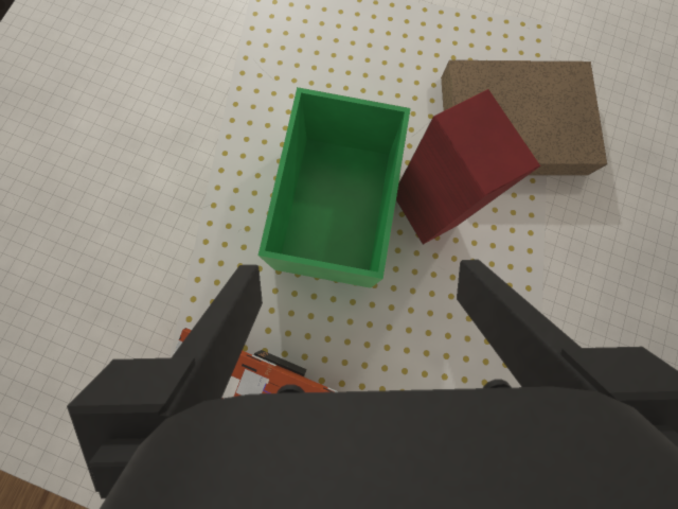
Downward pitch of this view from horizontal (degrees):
79°
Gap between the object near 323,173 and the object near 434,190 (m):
0.007 m
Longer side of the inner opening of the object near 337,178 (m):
0.143 m
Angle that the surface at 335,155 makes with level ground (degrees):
0°
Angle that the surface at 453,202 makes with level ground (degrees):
90°
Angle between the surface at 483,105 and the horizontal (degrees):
0°
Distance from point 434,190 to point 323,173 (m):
0.138 m
